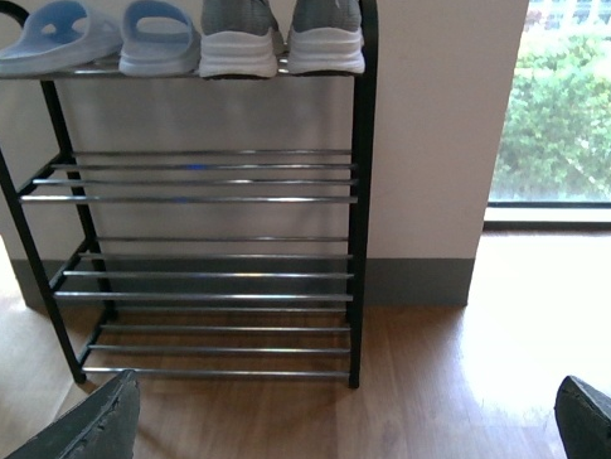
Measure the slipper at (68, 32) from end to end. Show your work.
Physical size: about 12.9 cm
Edges: (1, 49), (114, 21)
Size in pixels = sqrt((114 - 1)^2 + (49 - 21)^2) = 116 px
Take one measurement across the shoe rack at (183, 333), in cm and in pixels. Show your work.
Physical size: about 47.5 cm
Edges: (3, 191), (369, 191)
Size in pixels = 369 - 3 = 366 px
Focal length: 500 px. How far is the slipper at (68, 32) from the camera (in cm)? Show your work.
Depth = focal length * physical size / size in pixels = 500 * 12.9 / 116 = 55.6 cm
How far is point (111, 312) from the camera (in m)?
0.954
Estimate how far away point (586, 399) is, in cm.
9.0
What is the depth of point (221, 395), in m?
0.800
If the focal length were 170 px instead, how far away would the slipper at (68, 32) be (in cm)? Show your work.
Depth = focal length * physical size / size in pixels = 170 * 12.9 / 116 = 18.9 cm
